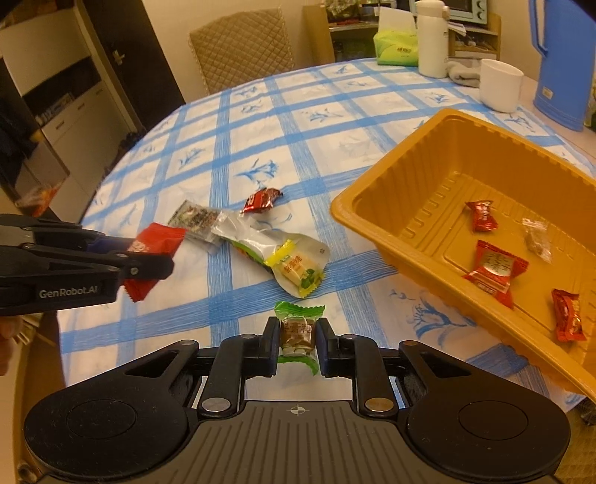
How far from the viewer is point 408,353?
0.079 m

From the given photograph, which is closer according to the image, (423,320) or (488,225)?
(423,320)

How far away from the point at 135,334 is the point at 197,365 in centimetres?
20.4

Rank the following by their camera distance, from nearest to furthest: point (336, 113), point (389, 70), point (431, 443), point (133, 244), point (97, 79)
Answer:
point (431, 443), point (133, 244), point (336, 113), point (389, 70), point (97, 79)

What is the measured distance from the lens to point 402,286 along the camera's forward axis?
0.211m

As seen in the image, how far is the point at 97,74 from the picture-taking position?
185.4cm

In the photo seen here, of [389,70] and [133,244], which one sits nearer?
[133,244]

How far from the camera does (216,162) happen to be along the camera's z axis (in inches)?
15.10

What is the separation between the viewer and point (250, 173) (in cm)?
34.4

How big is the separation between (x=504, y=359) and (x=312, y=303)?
161 mm

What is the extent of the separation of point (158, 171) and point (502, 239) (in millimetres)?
497

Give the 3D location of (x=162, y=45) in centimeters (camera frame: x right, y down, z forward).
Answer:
(-68.8, -107.8, 98.5)

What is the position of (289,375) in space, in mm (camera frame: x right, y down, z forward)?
(-6, 86, 189)

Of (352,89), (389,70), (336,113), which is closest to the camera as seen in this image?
(336,113)

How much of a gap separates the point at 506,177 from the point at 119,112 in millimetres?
3388

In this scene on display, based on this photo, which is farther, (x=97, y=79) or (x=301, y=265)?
(x=97, y=79)

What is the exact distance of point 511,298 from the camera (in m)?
0.153

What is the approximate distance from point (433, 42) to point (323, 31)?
67.5 cm

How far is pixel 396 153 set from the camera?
8.31 inches

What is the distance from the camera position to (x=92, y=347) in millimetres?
237

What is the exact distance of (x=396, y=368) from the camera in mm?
82

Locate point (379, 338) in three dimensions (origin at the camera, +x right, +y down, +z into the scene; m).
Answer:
(0.060, 0.059, 0.190)

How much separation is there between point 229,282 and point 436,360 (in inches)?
8.03
